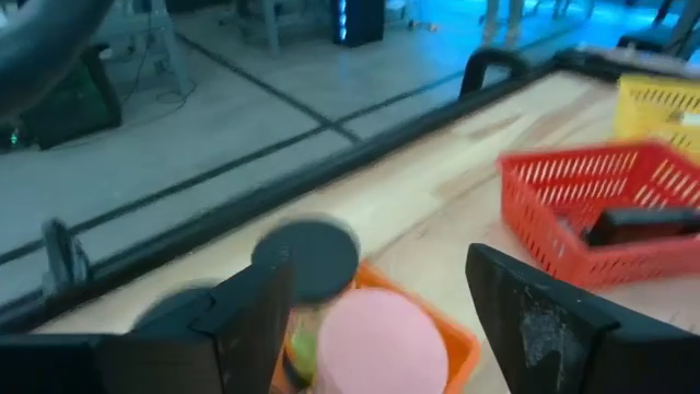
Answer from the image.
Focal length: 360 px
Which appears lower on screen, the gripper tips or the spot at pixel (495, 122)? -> the gripper tips
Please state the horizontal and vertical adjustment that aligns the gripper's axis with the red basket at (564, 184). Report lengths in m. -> right by 0.176 metres; down by 0.037 metres
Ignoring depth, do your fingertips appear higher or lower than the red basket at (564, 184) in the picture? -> lower
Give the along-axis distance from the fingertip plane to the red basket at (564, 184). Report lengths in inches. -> about 7.9 inches
